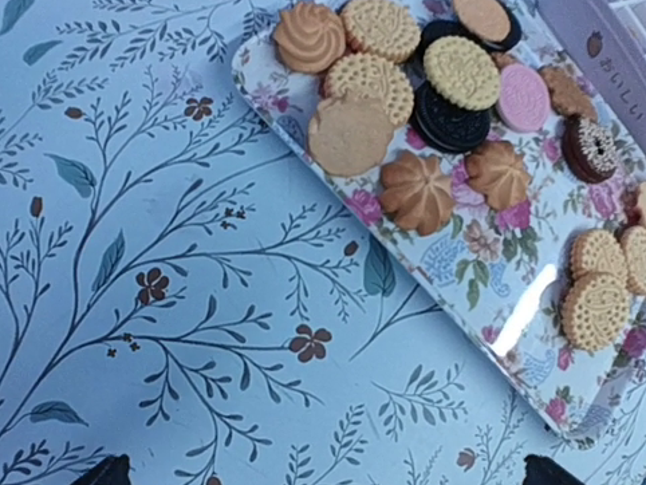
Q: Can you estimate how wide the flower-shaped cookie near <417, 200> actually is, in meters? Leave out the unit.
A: 0.03
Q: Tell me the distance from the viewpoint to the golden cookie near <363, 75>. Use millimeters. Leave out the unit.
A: 224
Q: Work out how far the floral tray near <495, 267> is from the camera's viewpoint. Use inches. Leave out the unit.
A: 9
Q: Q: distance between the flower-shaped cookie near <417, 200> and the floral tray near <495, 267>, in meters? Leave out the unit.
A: 0.06
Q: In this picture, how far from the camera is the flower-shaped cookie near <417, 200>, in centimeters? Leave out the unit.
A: 22
